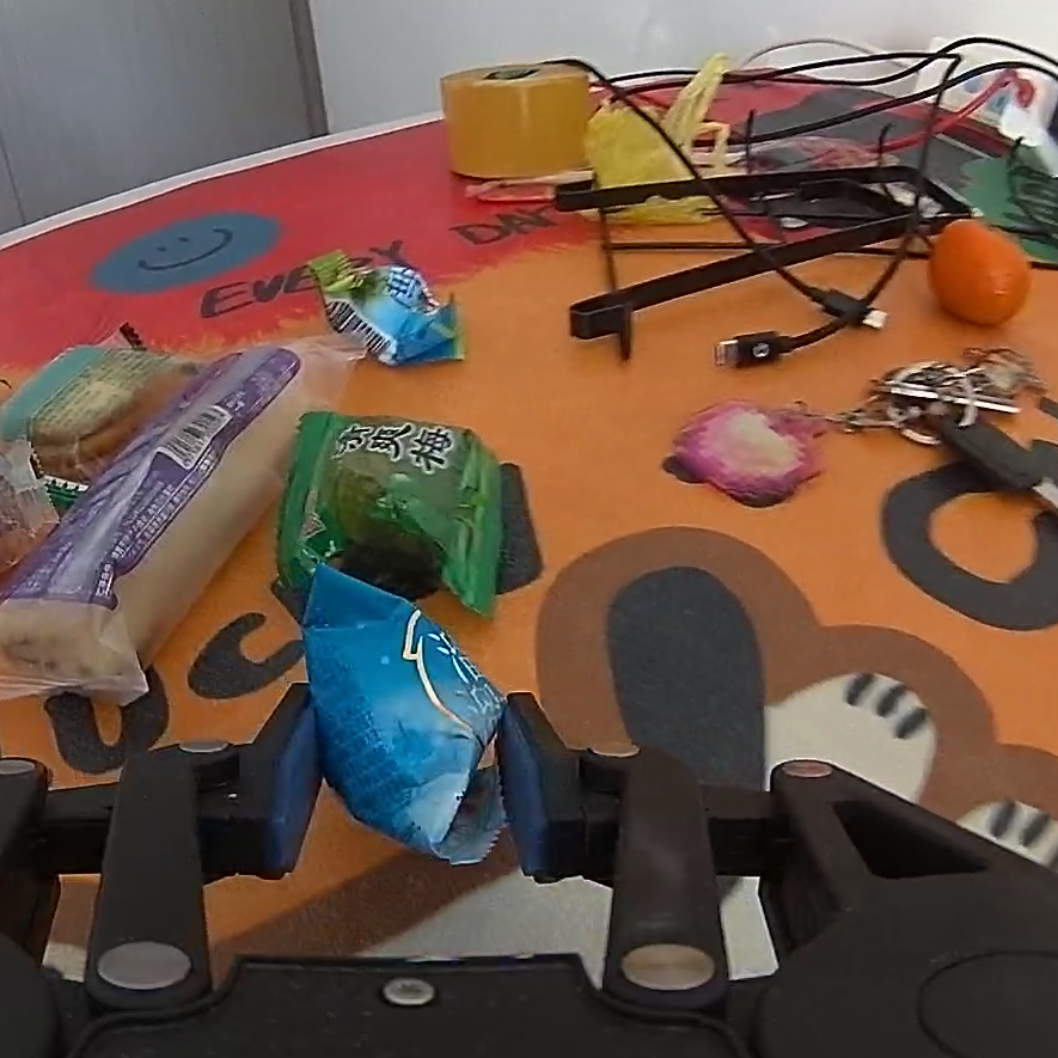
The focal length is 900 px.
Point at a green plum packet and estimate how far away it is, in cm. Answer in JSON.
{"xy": [390, 508], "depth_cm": 19.8}
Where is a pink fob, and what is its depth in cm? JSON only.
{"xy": [752, 452], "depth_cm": 23.8}
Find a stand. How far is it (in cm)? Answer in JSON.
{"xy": [741, 262], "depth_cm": 31.4}
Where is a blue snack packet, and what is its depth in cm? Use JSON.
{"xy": [402, 735], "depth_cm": 12.0}
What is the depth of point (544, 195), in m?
0.41
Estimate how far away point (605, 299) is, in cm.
29.7
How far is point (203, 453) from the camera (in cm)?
21.9
